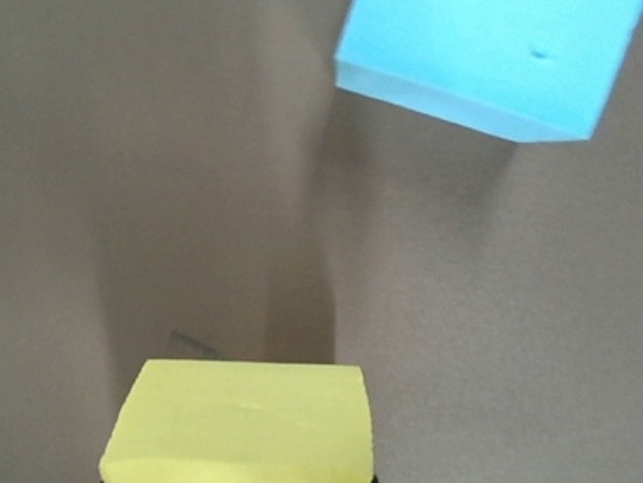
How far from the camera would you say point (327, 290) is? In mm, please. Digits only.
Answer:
214
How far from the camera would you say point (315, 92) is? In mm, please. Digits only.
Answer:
206
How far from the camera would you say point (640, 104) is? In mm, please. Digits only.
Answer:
206
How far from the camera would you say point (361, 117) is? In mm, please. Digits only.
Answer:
207
